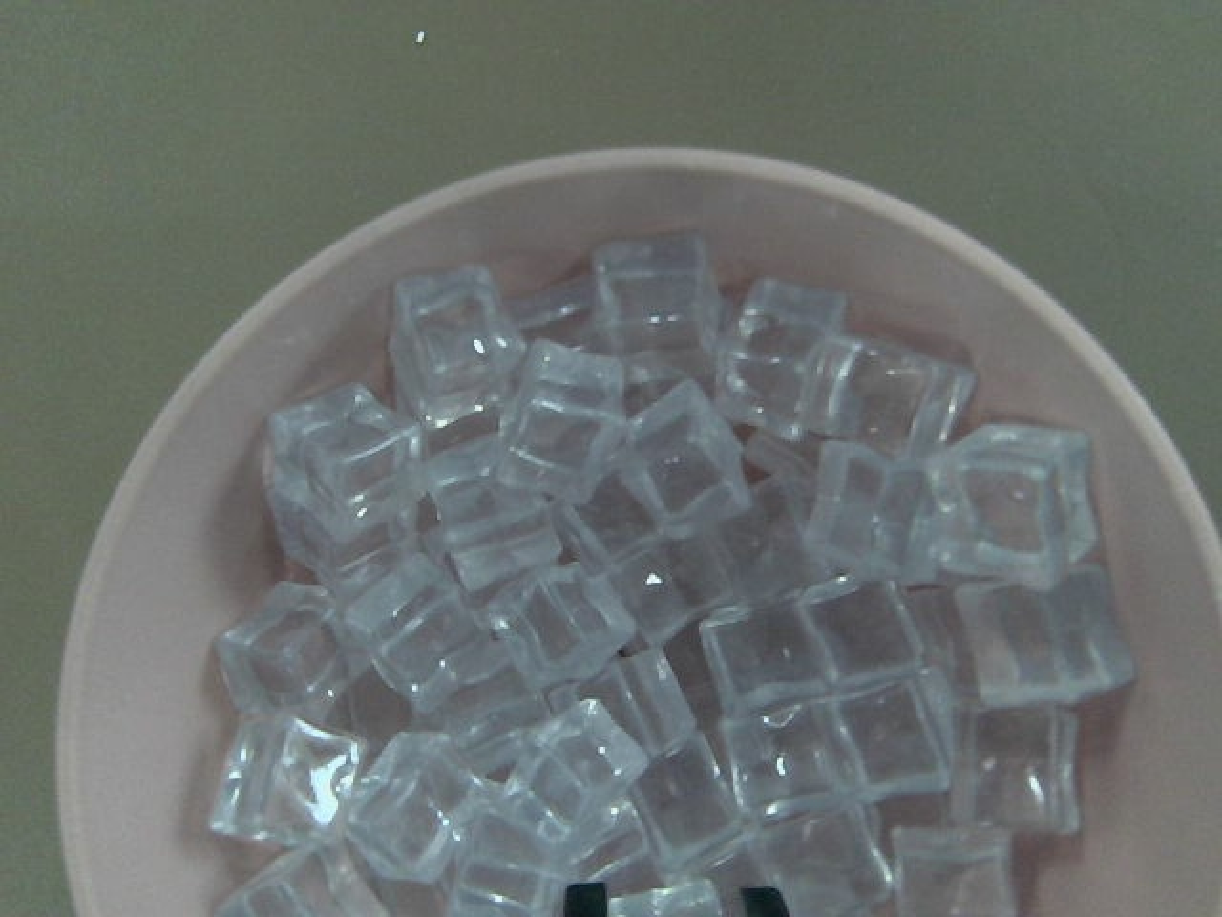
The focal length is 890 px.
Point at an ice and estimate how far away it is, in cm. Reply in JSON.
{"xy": [291, 772], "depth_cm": 17.4}
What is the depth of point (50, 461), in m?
0.254
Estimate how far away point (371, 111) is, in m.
0.257
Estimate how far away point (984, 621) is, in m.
0.167
